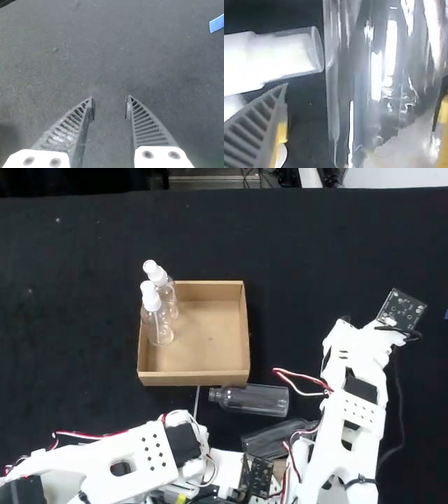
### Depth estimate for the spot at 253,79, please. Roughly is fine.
137mm

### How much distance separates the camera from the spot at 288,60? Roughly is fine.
136mm

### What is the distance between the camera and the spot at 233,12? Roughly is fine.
147mm

